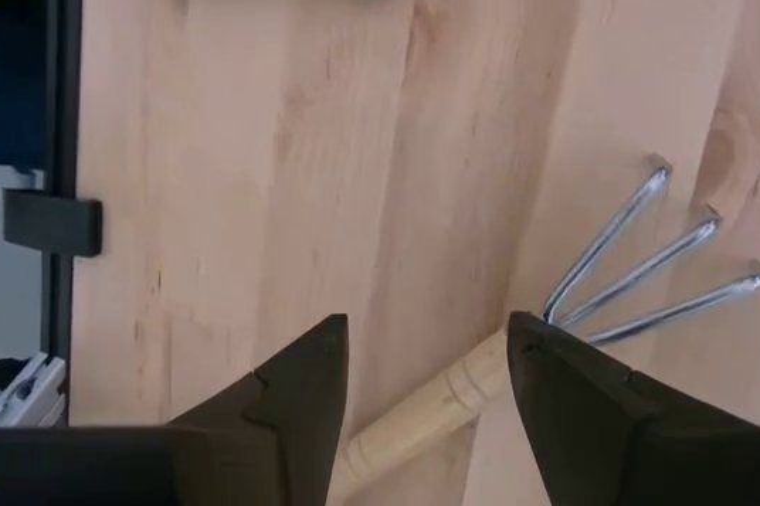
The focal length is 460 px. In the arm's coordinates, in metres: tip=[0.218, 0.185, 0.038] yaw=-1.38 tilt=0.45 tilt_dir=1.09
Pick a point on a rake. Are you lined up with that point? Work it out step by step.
Rake: at (631, 278)
Spot straight below the gripper: (470, 297)
Gap right in the image ≈ 0.048 m
Gap up in the image ≈ 0.008 m
Image right, in the arm's axes = (cos(yaw), sin(yaw)) = (cos(-1.38), sin(-1.38)) = (0.190, -0.982)
Image up, in the arm's axes = (-sin(yaw), cos(yaw)) = (0.982, 0.190)
Move = gap right * image right + gap up * image up = 0.048 * (0.190, -0.982) + 0.008 * (0.982, 0.190) = (0.017, -0.046) m
New position = tip + move = (0.218, 0.185) + (0.017, -0.046) = (0.235, 0.139) m
Length of the move = sqrt(0.017^2 + (-0.046)^2) = 0.049 m
Lined up (within 0.02 m)? 0.049 >= 0.02, so no
